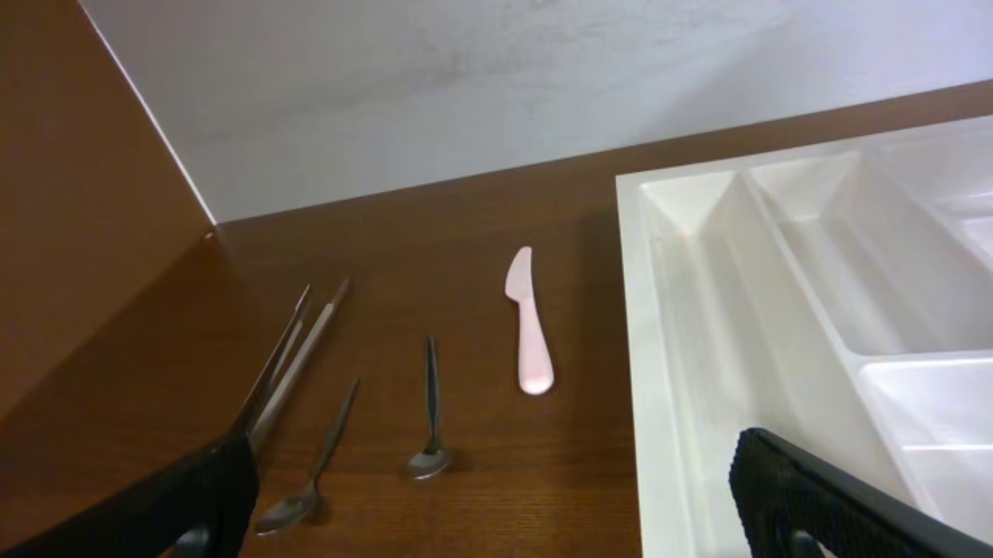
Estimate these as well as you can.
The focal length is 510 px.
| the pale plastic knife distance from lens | 316 mm |
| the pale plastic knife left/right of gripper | right |
